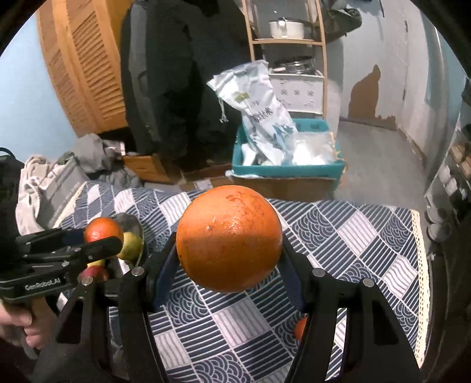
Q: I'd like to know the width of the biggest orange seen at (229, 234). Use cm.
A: 5.7 centimetres
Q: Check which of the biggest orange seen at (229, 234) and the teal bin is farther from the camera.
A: the teal bin
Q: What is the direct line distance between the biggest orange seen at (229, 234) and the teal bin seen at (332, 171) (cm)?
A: 50.9 centimetres
